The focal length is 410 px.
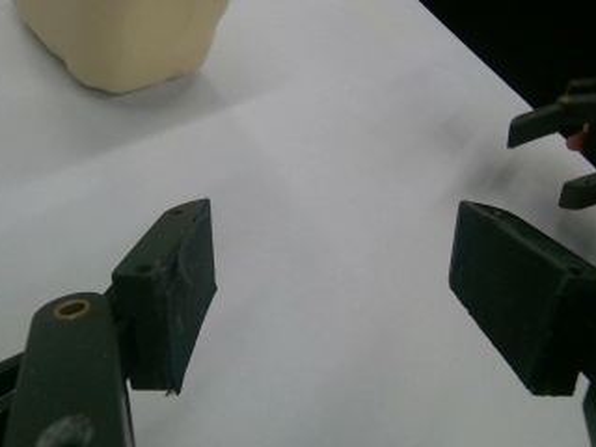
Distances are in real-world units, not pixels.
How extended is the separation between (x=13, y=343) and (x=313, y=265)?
133 mm

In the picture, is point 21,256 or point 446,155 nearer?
point 21,256

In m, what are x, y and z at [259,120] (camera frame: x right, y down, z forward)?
(-0.024, -0.065, 0.254)

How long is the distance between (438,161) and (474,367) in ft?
0.542

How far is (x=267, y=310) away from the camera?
7.46 inches

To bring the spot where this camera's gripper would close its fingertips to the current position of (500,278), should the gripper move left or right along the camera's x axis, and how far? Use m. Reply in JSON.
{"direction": "right", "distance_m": 0.036}

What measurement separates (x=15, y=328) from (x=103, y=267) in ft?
0.120

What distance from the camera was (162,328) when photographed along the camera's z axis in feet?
0.237

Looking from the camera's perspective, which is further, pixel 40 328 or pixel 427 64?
pixel 427 64

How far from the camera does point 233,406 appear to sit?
16.1 centimetres

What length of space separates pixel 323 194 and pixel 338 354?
96 mm

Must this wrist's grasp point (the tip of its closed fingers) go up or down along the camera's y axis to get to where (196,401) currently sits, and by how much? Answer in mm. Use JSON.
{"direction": "down", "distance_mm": 61}

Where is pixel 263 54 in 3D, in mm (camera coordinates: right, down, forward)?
(-25, -122, 291)

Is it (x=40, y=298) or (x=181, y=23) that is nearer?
(x=40, y=298)

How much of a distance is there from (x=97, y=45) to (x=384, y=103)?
0.226 metres

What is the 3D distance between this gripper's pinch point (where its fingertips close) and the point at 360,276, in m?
0.118

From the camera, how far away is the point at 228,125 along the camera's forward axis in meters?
0.239

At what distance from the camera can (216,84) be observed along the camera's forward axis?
0.252 m

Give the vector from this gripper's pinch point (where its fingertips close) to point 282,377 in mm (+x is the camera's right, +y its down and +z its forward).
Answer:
(-15, 60, 62)

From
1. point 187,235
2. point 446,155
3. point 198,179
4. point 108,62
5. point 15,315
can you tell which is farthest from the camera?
point 446,155

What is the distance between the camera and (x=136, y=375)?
0.075 metres

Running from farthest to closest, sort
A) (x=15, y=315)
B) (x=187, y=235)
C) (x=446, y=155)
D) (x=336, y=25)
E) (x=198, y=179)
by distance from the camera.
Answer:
1. (x=336, y=25)
2. (x=446, y=155)
3. (x=198, y=179)
4. (x=15, y=315)
5. (x=187, y=235)

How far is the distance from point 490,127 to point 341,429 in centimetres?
34.1

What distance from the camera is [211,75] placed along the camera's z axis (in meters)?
0.254

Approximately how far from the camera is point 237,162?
0.227 m

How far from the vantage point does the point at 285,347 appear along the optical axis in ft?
0.604

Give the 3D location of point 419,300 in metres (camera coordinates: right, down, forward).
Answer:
(0.072, 0.045, 0.238)
